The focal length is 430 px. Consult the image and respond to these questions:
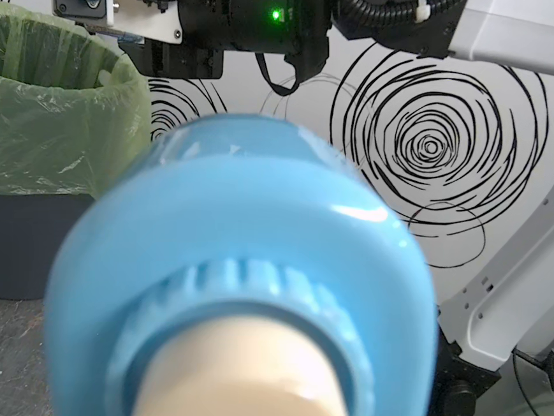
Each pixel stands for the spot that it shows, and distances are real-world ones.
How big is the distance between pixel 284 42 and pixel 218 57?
0.330 ft

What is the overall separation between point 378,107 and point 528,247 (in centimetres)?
35.9

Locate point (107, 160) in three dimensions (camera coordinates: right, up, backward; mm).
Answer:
(-166, 42, -400)

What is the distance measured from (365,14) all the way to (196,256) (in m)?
0.250

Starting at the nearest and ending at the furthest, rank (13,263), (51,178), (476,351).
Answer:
(51,178), (13,263), (476,351)

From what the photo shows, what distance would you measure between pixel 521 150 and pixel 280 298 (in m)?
0.729

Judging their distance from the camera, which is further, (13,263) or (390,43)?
(13,263)

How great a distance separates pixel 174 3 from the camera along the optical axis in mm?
312

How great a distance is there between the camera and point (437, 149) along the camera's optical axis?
71.7 cm

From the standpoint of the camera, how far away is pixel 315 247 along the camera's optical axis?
61 millimetres

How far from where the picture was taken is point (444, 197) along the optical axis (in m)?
0.739

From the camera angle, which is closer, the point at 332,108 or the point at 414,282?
the point at 414,282

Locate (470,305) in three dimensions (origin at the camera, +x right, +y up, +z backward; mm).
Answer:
(192, -93, -450)

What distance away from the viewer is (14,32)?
0.451 m

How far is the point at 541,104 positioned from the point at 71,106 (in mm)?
631

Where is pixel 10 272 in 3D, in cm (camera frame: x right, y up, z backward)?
(-28.6, -6.5, -42.8)

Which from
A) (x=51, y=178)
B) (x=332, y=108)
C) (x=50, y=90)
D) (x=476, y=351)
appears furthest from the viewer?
(x=332, y=108)

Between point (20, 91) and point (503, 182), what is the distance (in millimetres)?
673

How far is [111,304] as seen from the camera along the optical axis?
5.9 centimetres

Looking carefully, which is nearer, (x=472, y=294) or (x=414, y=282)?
(x=414, y=282)

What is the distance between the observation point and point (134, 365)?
0.189 ft

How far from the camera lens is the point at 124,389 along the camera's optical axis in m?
0.057

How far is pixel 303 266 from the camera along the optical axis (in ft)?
0.202
